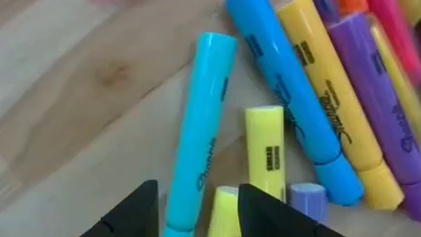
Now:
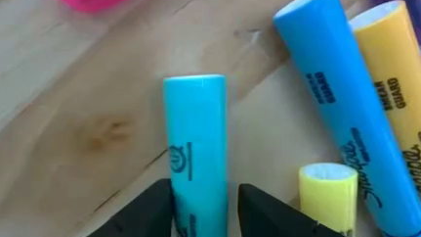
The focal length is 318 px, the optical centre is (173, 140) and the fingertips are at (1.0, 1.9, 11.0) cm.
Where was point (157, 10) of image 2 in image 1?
out of view
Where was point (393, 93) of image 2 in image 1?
[305, 52]
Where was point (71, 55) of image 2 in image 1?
[94, 23]
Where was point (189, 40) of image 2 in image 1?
[170, 17]
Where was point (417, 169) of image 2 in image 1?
[330, 111]
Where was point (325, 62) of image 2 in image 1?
[255, 27]
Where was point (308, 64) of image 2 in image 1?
[245, 30]
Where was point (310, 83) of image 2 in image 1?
[248, 43]
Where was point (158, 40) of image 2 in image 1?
[151, 16]
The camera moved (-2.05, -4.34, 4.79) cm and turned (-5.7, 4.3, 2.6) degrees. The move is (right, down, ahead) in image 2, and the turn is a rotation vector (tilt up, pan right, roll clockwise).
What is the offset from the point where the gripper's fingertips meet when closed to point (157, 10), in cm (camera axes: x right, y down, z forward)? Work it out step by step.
In image 1: out of view, so can't triangulate
Estimated depth: about 9.3 cm
Right of the camera = (x - centre x) * depth / focal length = (157 - 173) * 9.3 / 318 = -0.5 cm
Down from the camera = (y - centre y) * depth / focal length = (10 - 140) * 9.3 / 318 = -3.8 cm
From the fingertips = (right, down, depth) - fingertips = (-0.5, -3.8, 9.3) - (1.0, 1.9, 11.0) = (-1.5, -5.7, -1.7) cm
Between the fingers? no
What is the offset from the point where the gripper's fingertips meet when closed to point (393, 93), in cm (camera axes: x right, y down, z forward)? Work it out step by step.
In image 1: (305, 52)
Lens distortion: small
Corrected for the turn = (305, 52) rotated by (5.7, -4.3, -2.6) degrees = (277, 14)
Parallax in x = 277 - 393 = -116 px
Pixels from centre = 277 - 173 = 104 px
Depth = (focal length * move right - pixels from centre * move ahead) / parallax = (318 * (-2.05) - 104 * 4.79) / (-116) = (-651.9 - 498.16) / (-116) = -1150.06 / (-116) = 9.9 cm
Right of the camera = (x - centre x) * depth / focal length = (393 - 173) * 9.9 / 318 = 6.8 cm
Down from the camera = (y - centre y) * depth / focal length = (93 - 140) * 9.9 / 318 = -1.5 cm
From the fingertips = (right, down, depth) - fingertips = (6.8, -1.5, 9.9) - (1.0, 1.9, 11.0) = (5.8, -3.4, -1.1) cm
Between the fingers? no
